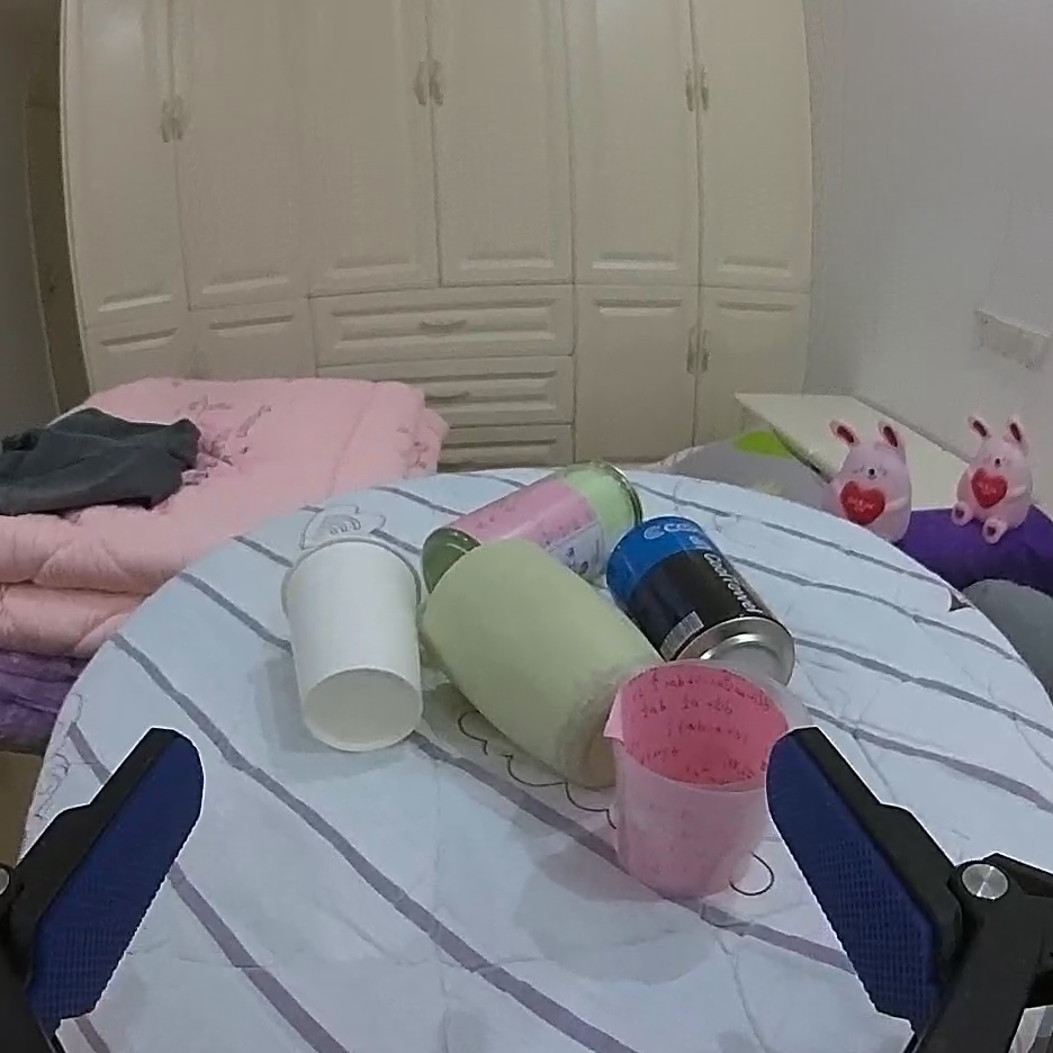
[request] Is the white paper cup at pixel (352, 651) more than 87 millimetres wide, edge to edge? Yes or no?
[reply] no
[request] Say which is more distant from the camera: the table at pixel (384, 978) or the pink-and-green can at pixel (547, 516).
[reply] pink-and-green can
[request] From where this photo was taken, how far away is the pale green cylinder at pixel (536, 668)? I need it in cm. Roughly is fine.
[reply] 26
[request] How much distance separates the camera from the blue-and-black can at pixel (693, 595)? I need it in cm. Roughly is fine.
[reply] 29
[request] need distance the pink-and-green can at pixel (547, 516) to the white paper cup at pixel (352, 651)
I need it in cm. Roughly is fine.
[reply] 14
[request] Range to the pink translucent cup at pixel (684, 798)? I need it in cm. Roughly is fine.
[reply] 19
